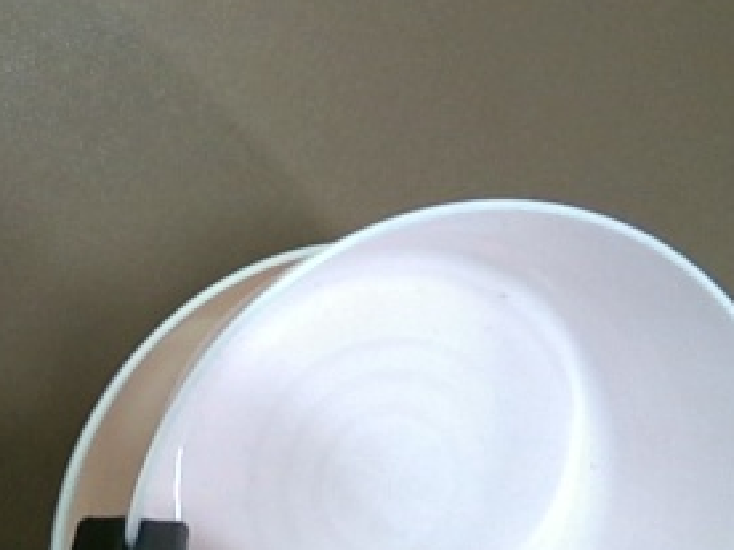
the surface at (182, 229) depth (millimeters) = 227
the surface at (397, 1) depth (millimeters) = 238
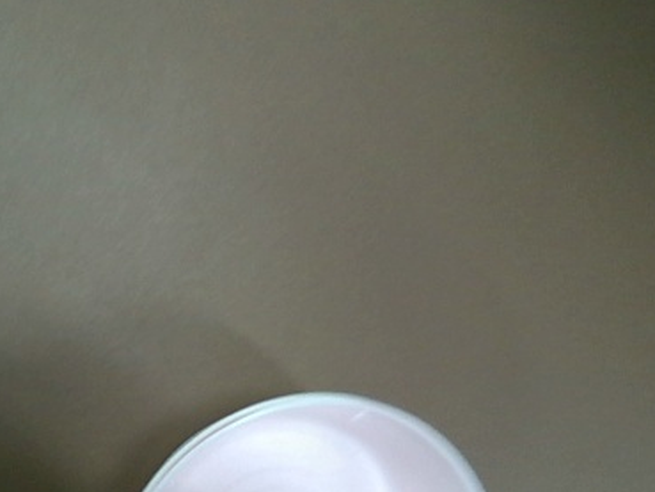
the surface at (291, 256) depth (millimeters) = 240
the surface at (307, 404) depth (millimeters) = 222
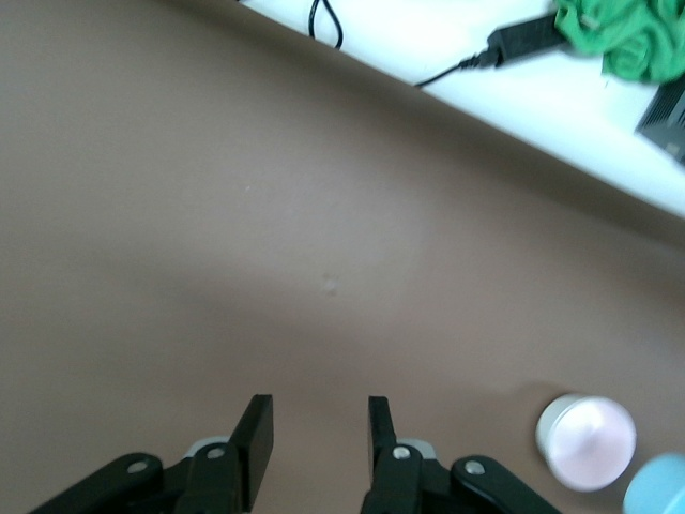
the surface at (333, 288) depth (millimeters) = 538
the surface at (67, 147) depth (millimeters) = 491
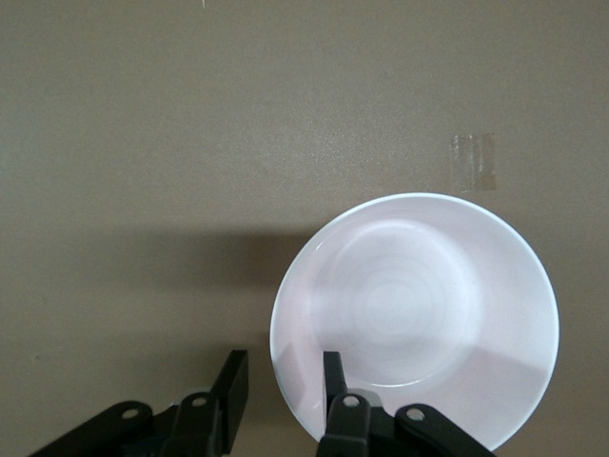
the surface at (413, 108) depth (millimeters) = 182
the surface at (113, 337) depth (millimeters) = 193
